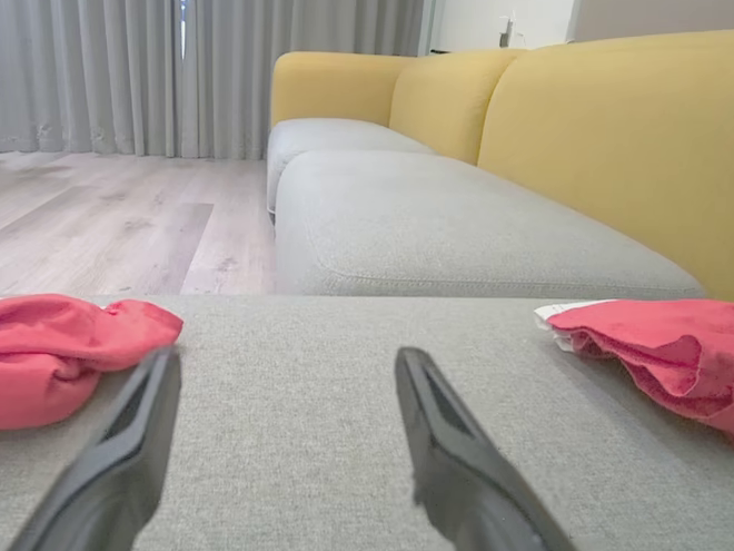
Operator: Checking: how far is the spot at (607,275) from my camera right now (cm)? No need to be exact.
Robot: It's 76 cm away.
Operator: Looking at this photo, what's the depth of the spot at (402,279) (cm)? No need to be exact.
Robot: About 69 cm.
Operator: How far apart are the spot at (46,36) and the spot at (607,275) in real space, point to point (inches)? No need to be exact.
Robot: approx 145 in
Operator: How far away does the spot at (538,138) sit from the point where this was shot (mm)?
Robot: Its depth is about 1415 mm.
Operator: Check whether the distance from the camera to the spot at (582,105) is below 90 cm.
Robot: no
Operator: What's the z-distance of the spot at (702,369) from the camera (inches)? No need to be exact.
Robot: It's roughly 12 in from the lens.
